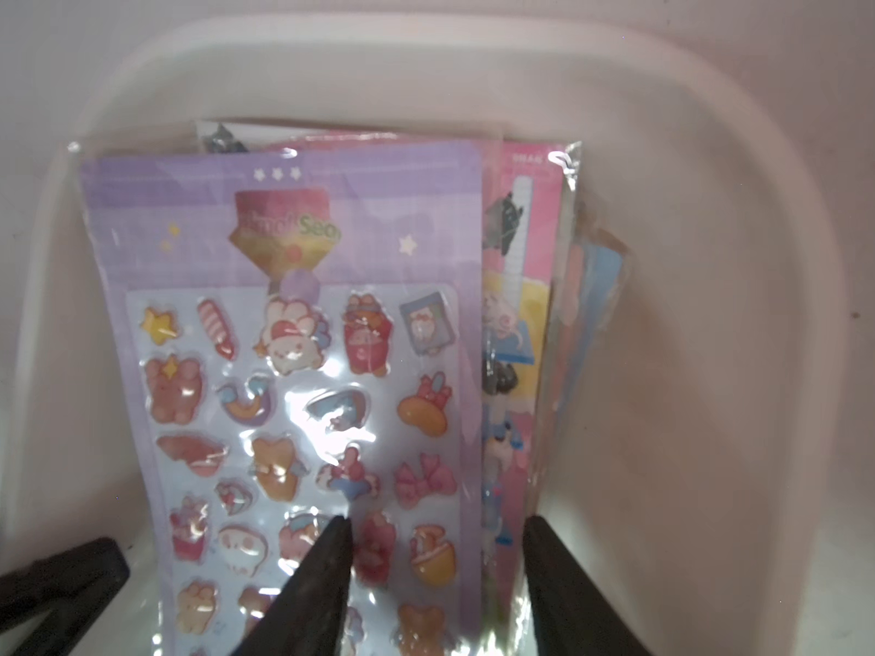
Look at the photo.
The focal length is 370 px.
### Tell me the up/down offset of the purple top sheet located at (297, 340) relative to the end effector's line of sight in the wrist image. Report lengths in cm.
Up 4.1 centimetres

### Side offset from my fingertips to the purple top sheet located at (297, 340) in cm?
Left 3.7 centimetres

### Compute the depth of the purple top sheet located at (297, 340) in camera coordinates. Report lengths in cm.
9.7 centimetres

